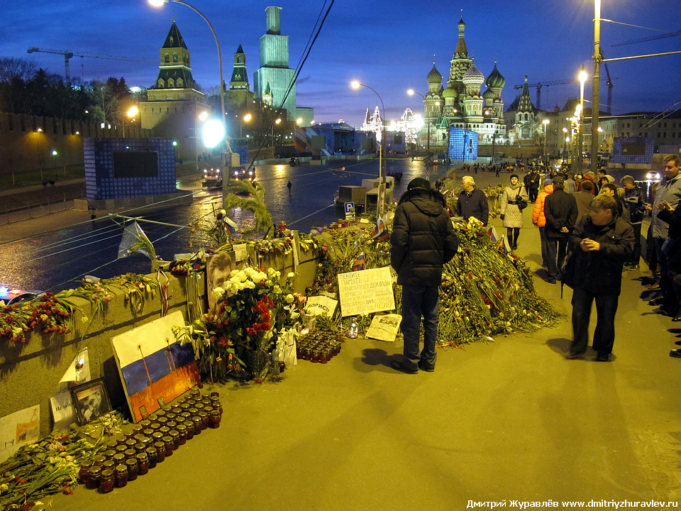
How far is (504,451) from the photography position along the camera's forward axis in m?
4.18

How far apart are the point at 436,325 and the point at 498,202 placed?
1538cm

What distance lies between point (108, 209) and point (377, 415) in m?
27.3

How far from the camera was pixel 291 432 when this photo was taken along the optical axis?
452 cm

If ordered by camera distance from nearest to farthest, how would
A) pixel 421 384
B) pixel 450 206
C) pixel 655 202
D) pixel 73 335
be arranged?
pixel 73 335, pixel 421 384, pixel 655 202, pixel 450 206

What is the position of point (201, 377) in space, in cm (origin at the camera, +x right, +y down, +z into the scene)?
(-139, 121, 559)

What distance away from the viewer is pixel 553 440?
14.2ft

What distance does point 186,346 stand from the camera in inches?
213

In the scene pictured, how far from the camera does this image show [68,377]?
450cm

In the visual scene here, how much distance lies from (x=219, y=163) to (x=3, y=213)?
31066 mm

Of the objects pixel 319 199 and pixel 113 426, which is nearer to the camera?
pixel 113 426

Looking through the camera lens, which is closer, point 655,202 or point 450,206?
point 655,202

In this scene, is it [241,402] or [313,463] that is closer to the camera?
[313,463]

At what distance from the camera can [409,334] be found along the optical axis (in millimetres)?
5641

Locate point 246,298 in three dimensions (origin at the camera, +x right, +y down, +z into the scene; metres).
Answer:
(-0.92, 0.42, 5.47)

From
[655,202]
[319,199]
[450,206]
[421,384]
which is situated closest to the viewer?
[421,384]

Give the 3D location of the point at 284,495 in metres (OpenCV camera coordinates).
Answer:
(-0.37, 1.58, 3.69)

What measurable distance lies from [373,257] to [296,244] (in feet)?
3.76

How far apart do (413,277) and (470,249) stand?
2613 millimetres

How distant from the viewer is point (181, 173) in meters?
50.2

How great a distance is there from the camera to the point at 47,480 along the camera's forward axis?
3.78 m

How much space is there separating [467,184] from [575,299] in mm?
4315

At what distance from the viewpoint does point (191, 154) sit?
260ft
